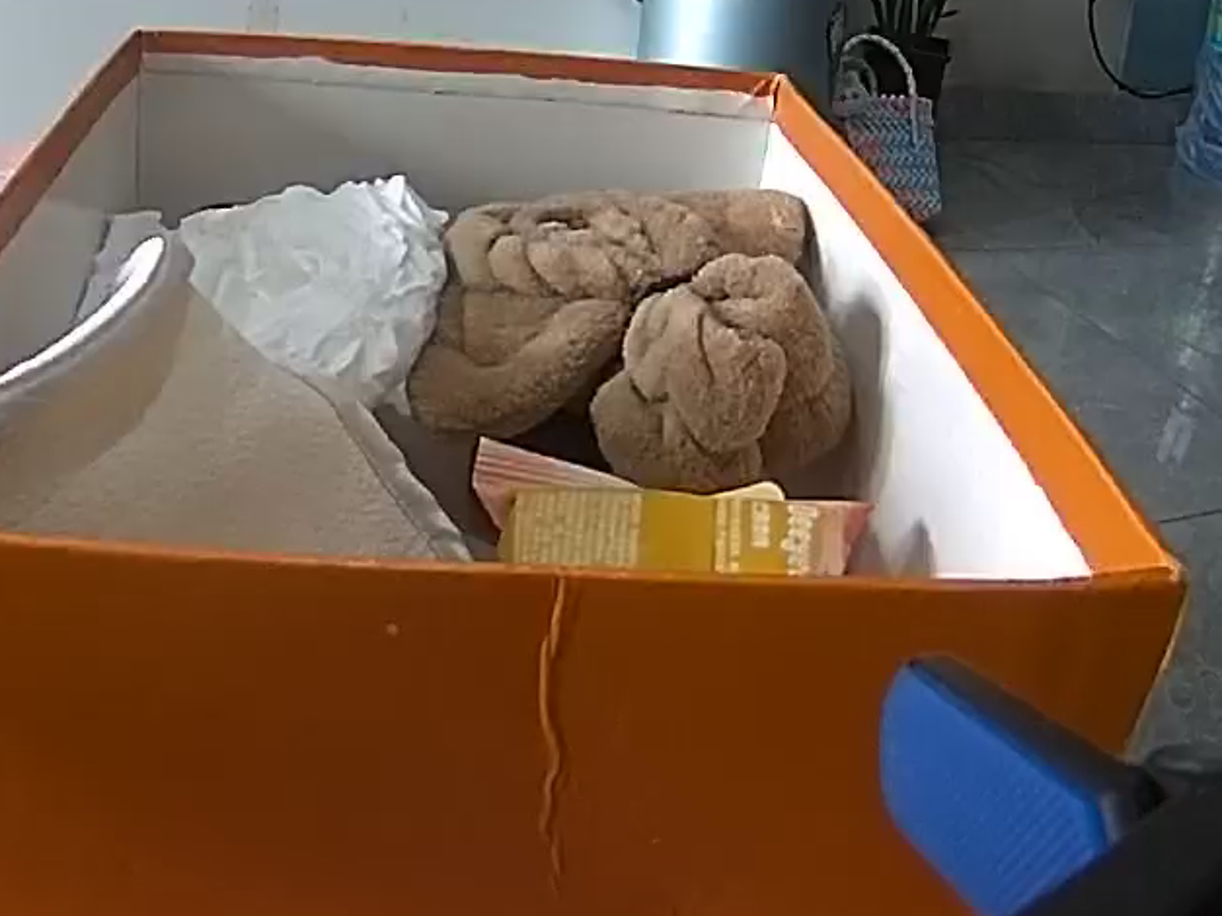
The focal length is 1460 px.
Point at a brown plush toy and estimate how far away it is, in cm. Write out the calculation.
Position in the image: (729, 388)
Opposite edges: (595, 430), (832, 336)
Size in the image = √((832 - 595)² + (430 - 336)²) = 255 px
True size ≈ 6.4 cm
Depth = focal length × true size / size in the image = 1460 × 6.4 / 255 = 36.6 cm
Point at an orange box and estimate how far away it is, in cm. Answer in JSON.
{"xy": [230, 794], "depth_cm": 21.3}
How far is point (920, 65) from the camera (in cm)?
191.1
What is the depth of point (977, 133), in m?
2.296
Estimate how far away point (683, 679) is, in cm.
20.7
